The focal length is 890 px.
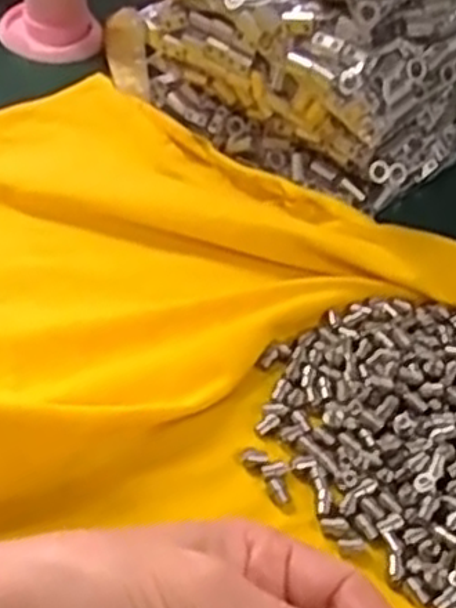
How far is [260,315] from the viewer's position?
1.267 ft

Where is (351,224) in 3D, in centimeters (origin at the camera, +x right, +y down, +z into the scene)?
(5.8, -3.7, 41.8)

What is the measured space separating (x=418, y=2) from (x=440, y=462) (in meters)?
0.199

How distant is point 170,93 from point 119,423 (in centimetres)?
22.3

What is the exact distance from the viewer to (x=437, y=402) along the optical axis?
0.355 metres

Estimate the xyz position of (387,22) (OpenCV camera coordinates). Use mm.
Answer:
(68, -119, 383)

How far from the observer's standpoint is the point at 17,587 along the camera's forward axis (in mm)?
217

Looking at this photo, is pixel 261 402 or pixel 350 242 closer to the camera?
pixel 261 402

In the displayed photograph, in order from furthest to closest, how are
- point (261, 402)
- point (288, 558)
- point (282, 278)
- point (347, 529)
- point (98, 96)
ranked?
point (98, 96), point (282, 278), point (261, 402), point (347, 529), point (288, 558)

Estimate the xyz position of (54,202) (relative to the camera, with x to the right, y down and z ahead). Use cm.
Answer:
(-8.3, -4.8, 43.4)

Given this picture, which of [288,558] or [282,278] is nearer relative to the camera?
[288,558]

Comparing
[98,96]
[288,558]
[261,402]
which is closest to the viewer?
[288,558]

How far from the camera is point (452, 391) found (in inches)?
14.10

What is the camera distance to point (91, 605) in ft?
0.700

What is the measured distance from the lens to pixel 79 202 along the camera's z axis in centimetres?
43.4

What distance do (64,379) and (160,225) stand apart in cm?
10.0

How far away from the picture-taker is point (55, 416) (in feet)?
1.037

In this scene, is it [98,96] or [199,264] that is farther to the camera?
[98,96]

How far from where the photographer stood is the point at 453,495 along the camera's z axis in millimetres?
324

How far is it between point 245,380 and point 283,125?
0.144 meters

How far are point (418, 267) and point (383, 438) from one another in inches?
3.76

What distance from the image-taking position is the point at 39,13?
0.546m

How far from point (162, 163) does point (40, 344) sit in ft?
0.415
